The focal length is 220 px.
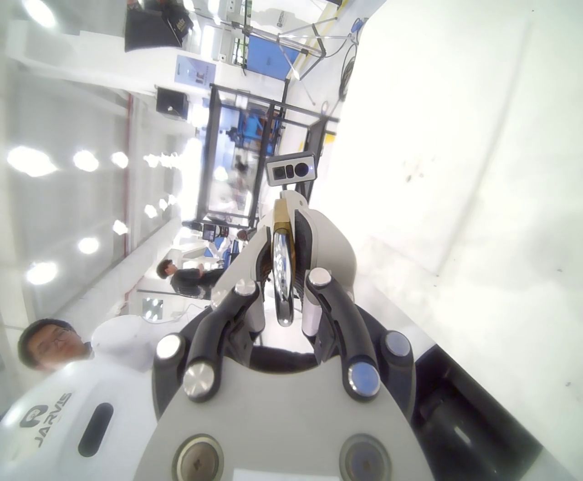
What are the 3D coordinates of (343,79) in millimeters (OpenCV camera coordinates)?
(554, -1475, 2046)

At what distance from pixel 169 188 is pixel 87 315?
10.476ft

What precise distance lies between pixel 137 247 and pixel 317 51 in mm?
5444

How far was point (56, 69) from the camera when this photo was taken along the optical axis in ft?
9.621

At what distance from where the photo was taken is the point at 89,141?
3741 mm

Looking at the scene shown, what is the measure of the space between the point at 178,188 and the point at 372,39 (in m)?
5.842

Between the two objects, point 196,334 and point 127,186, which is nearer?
point 196,334

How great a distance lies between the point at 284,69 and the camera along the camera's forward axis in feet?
12.555

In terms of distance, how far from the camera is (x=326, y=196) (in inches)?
26.83

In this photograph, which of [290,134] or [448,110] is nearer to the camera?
[448,110]

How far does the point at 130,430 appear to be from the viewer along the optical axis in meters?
0.273

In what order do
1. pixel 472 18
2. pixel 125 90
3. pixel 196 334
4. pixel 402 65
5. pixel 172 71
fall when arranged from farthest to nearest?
pixel 125 90
pixel 172 71
pixel 402 65
pixel 472 18
pixel 196 334

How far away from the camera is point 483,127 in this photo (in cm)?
23.8

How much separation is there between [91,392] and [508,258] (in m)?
0.546

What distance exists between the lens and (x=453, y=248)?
0.260m

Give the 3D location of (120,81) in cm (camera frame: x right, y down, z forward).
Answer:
(-297.7, -271.9, 371.4)

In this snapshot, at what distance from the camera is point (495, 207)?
0.219 meters

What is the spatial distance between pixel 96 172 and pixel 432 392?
548.5cm

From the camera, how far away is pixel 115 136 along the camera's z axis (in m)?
4.235

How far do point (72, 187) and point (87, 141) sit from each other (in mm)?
871

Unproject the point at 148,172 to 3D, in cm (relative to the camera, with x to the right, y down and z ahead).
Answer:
(-325.9, -142.4, 508.8)

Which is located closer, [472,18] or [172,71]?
[472,18]

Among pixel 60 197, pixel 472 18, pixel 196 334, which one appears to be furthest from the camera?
pixel 60 197
